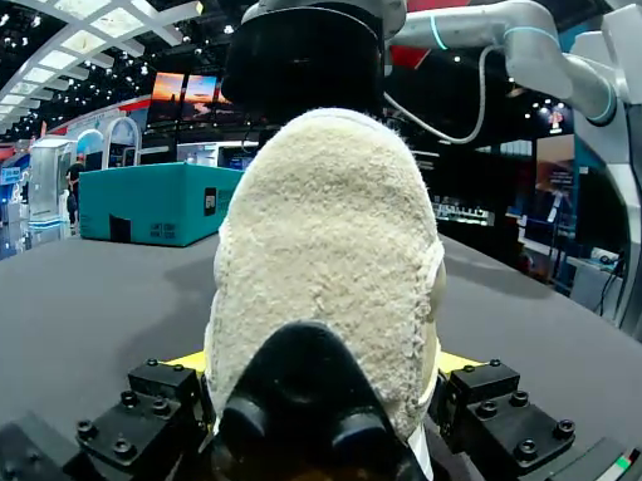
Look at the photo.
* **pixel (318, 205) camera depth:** 2.6 inches
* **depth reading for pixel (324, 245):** 2.5 inches
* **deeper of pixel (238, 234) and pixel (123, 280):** pixel (123, 280)
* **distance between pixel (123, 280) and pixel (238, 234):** 10.7 inches
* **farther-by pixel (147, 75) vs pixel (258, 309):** 158.6 inches
